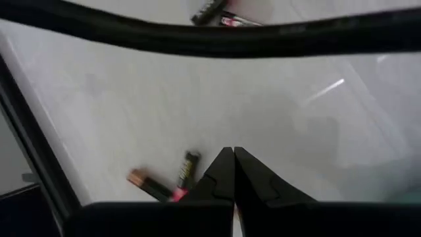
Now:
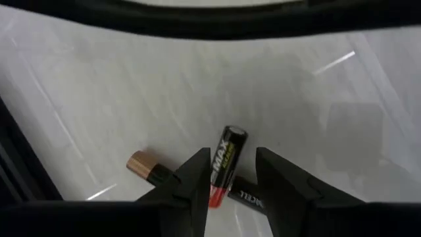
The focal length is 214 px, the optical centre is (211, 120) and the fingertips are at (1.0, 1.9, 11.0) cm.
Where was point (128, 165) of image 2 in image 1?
[128, 178]
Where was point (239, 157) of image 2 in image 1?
[196, 170]
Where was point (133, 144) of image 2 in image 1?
[129, 165]
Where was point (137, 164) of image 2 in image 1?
[134, 177]
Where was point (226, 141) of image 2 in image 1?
[187, 160]
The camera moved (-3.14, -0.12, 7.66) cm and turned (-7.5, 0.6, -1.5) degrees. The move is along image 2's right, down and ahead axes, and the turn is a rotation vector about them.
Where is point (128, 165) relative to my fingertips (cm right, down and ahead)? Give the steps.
Match in image 1: (128, 178)
Lens distortion: small
Without the rotation = (128, 178) rotated by (7.5, -0.6, 1.5) degrees = (126, 147)
Parallax in y = 147 - 165 = -18 px
Pixels from centre = 147 - 120 = 27 px
Depth = (focal length * move down - pixels from centre * move ahead) / parallax = (214 * (-0.12) - 27 * 7.66) / (-18) = (-25.68 - 206.82) / (-18) = -232.5 / (-18) = 12.9 cm
Right of the camera = (x - centre x) * depth / focal length = (128 - 211) * 12.9 / 214 = -5.0 cm
Down from the camera = (y - centre y) * depth / focal length = (165 - 120) * 12.9 / 214 = 2.7 cm
From the fingertips = (right, down, depth) - fingertips = (-5.0, 2.7, 12.9) - (1.0, 1.9, 11.0) = (-6.0, 0.8, 1.9) cm
Between the fingers? no
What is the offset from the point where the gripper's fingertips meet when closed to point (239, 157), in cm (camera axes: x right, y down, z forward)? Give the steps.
Match in image 1: (196, 170)
Lens distortion: small
Without the rotation = (196, 170) rotated by (7.5, -0.6, 1.5) degrees = (193, 141)
Parallax in x = 193 - 239 = -46 px
Pixels from centre = 193 - 211 = -18 px
Depth = (focal length * move right - pixels from centre * move ahead) / parallax = (214 * (-3.14) - (-18) * 7.66) / (-46) = (-671.96 - (-137.88)) / (-46) = -534.08 / (-46) = 11.6 cm
Right of the camera = (x - centre x) * depth / focal length = (239 - 211) * 11.6 / 214 = 1.5 cm
Down from the camera = (y - centre y) * depth / focal length = (157 - 120) * 11.6 / 214 = 2.0 cm
From the fingertips = (right, down, depth) - fingertips = (1.5, 2.0, 11.6) - (1.0, 1.9, 11.0) = (0.5, 0.1, 0.6) cm
Between the fingers? maybe
